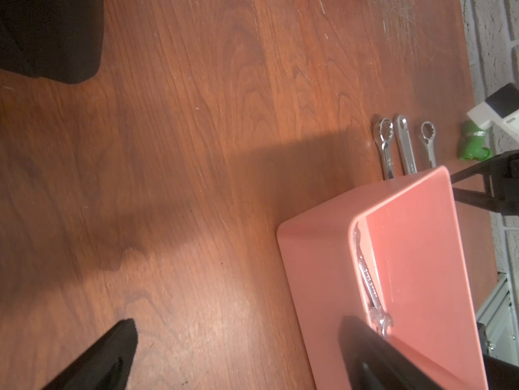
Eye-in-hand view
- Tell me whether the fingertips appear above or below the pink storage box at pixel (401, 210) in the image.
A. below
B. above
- A. below
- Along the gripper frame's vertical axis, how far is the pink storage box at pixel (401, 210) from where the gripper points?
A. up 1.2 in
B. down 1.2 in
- B. down 1.2 in
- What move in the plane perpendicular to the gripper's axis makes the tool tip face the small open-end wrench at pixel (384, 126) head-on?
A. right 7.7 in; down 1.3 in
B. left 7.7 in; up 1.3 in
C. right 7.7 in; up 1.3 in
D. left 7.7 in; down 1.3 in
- C. right 7.7 in; up 1.3 in
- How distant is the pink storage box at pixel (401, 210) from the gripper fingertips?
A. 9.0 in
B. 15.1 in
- A. 9.0 in
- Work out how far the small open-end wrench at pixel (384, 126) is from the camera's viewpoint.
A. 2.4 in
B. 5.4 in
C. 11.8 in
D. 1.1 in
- C. 11.8 in
